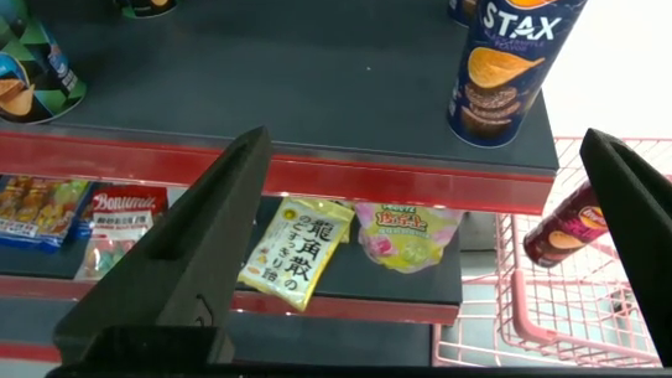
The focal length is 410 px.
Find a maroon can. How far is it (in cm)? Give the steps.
Location: (574, 224)
Endpoints: (553, 212), (578, 250)
Span in the image = √((578 - 553)² + (250 - 212)²) = 45 px
Actual span ≈ 6.3 cm
Distance from the camera = focal length × actual span / span in the image = 410 × 6.3 / 45 = 57.4 cm
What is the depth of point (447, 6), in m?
0.48
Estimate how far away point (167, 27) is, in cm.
42.3
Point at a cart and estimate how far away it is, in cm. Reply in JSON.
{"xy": [585, 295], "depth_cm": 113.5}
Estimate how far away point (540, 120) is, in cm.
36.9
